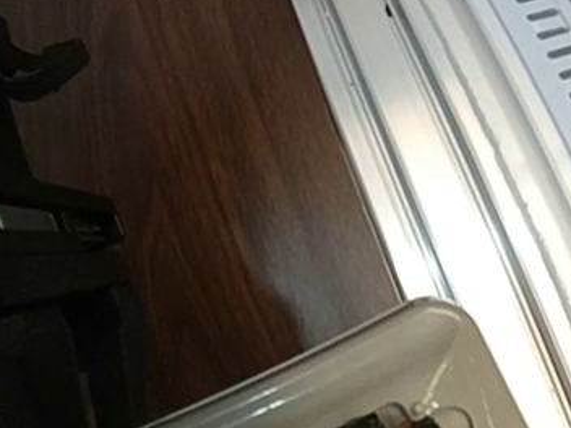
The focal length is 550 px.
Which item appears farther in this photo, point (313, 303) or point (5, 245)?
point (313, 303)

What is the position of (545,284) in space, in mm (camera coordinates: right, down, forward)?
(101, 30, 196)

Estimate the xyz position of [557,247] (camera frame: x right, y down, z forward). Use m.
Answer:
(0.107, 0.015, 0.199)

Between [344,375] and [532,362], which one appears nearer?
[344,375]

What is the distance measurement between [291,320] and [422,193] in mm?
73

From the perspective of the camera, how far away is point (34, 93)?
0.405 feet

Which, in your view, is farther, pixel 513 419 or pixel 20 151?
pixel 20 151

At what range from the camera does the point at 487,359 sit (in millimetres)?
102

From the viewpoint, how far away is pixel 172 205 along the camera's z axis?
0.763 ft

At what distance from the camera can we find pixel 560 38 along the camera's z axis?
0.218 meters

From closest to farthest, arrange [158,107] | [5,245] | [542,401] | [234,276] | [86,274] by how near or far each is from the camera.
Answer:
[5,245] → [86,274] → [542,401] → [234,276] → [158,107]

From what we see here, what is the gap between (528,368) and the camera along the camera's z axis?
0.190 m

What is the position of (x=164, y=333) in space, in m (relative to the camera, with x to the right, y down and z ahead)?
(-0.051, 0.049, 0.220)

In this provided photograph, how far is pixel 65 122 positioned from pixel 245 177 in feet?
0.325

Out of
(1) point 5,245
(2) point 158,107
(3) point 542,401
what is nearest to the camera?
(1) point 5,245

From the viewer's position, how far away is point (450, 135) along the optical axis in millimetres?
218

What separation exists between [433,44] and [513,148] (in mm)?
60

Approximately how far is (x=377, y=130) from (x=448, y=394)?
0.470 feet

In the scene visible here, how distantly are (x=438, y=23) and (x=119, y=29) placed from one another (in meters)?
0.159

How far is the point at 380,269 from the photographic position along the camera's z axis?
0.211 metres

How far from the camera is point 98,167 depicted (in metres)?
0.244

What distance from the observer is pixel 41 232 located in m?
0.104

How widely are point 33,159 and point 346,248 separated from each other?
15.8cm
